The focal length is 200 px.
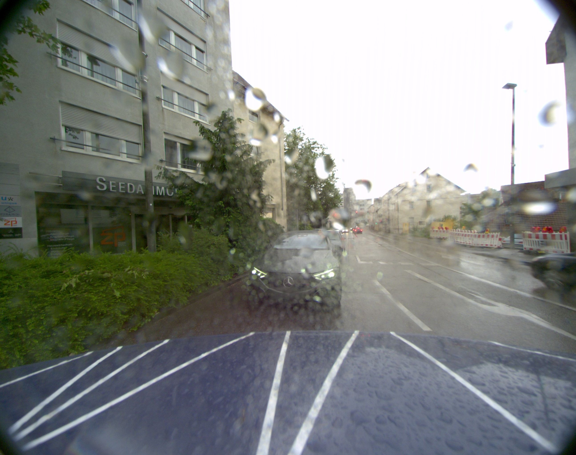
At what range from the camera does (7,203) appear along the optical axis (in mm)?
5689

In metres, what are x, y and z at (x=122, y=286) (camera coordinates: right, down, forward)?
(-2.58, 0.88, 3.14)

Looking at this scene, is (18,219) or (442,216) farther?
(442,216)

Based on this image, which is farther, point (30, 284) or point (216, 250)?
point (216, 250)

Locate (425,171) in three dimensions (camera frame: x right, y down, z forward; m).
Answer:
(23.97, -10.21, 35.69)

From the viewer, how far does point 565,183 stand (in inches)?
342

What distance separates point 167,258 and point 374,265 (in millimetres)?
7953

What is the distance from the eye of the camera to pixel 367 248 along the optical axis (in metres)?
16.2

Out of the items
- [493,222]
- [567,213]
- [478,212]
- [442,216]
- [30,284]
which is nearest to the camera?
[30,284]

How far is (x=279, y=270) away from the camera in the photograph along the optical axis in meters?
3.98

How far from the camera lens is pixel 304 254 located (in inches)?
199

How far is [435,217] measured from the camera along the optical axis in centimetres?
3566

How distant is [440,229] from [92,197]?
27.9 meters

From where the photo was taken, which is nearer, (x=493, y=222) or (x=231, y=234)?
(x=231, y=234)

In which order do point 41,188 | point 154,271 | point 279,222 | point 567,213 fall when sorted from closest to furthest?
point 154,271 → point 41,188 → point 567,213 → point 279,222

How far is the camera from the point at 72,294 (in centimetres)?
263

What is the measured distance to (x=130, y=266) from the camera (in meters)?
3.75

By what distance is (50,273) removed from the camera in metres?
2.93

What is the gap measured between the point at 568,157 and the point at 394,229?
113ft

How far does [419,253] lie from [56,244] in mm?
43463

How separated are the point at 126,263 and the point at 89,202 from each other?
7253 millimetres

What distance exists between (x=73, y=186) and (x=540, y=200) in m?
55.7

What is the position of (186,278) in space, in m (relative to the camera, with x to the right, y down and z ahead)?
(-2.12, 1.01, 4.18)
